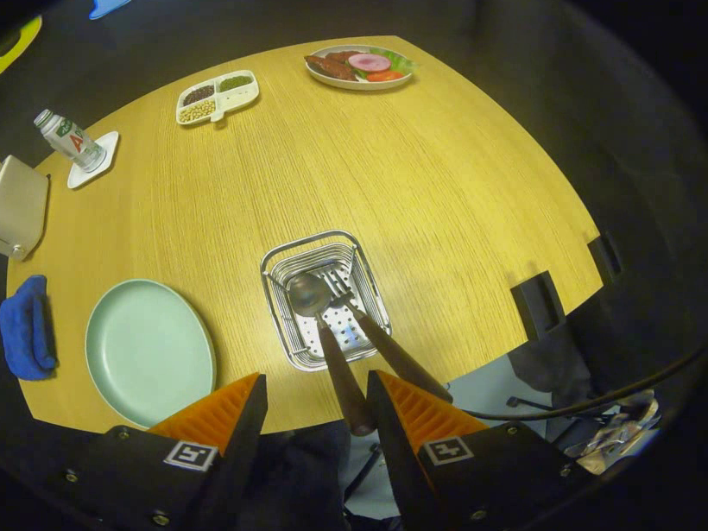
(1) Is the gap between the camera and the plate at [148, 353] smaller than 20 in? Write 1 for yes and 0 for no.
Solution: 1
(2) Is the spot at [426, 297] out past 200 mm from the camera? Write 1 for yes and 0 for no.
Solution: 1
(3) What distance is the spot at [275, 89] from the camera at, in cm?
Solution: 39.1
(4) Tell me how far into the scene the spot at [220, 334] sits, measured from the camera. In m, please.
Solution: 0.270
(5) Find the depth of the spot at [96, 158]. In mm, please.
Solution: 309
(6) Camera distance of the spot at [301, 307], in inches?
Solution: 10.4
